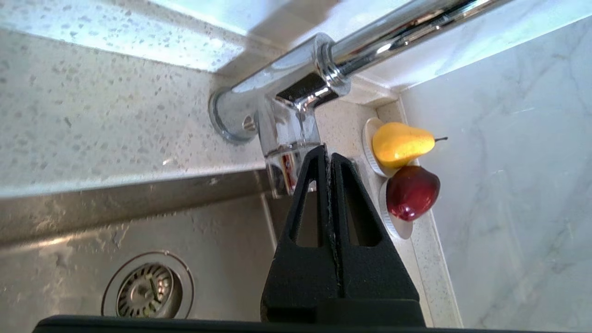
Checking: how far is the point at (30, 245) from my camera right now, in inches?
Roughly 12.0 in from the viewpoint.
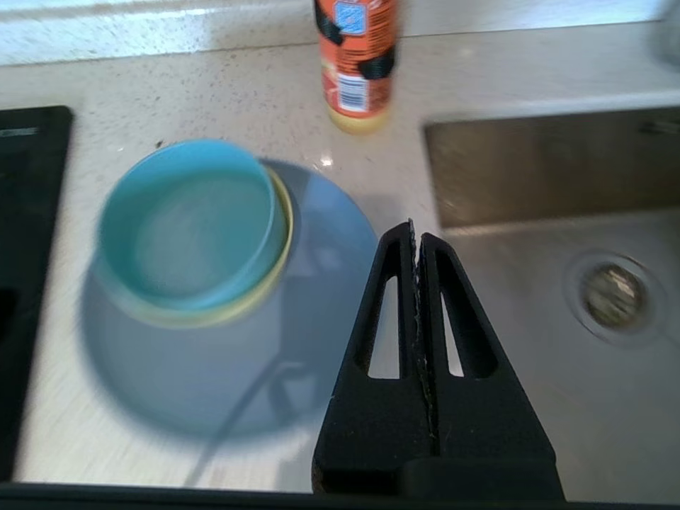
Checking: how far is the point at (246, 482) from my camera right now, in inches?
Roughly 10.5 in from the viewpoint.
